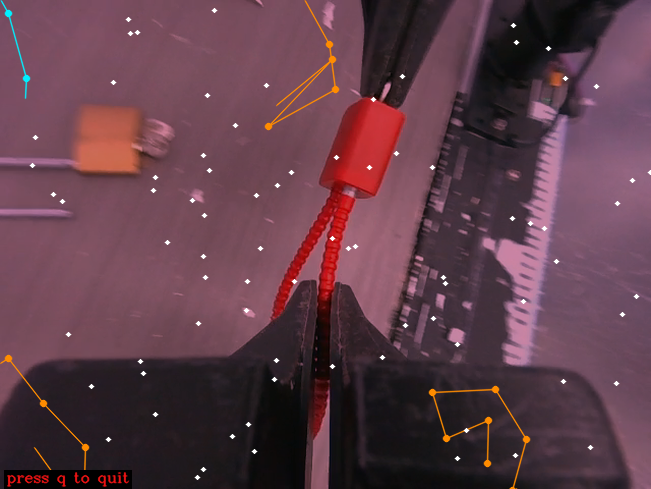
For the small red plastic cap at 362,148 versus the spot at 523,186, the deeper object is the spot at 523,186.
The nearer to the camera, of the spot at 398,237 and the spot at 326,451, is the spot at 326,451.
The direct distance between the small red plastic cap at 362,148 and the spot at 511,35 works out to 363mm.
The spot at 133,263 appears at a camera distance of 304mm.
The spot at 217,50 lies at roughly 359mm from the camera.
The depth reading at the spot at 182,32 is 354mm.
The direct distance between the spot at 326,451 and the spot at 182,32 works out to 377mm.
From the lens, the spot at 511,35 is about 392mm away.
